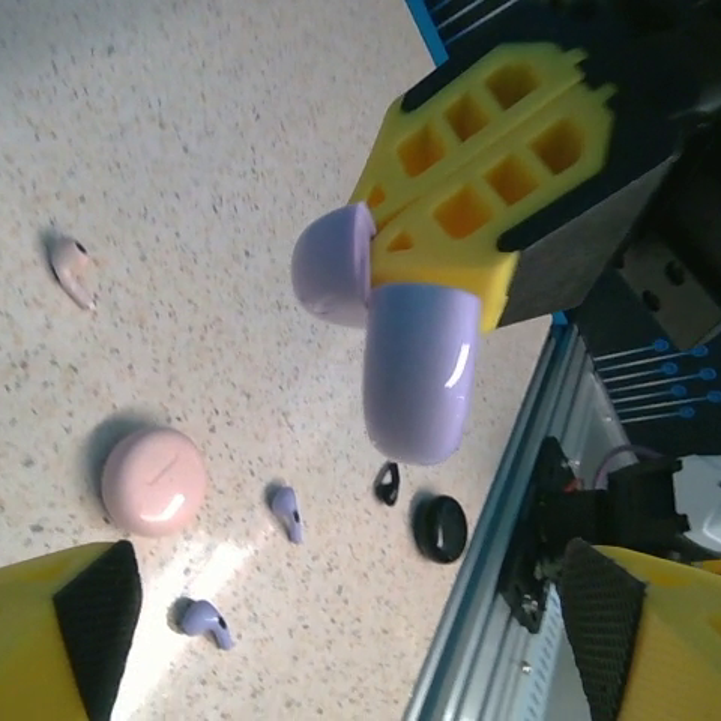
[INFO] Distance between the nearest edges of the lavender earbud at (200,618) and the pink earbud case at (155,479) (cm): 3.9
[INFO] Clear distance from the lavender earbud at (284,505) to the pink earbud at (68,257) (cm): 13.8
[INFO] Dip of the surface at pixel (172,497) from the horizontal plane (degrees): 4
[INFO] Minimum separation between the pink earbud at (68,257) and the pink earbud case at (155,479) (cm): 6.0
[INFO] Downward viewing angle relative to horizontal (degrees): 38
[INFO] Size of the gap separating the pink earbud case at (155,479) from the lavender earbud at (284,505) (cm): 5.9
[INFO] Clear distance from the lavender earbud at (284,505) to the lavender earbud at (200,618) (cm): 6.3
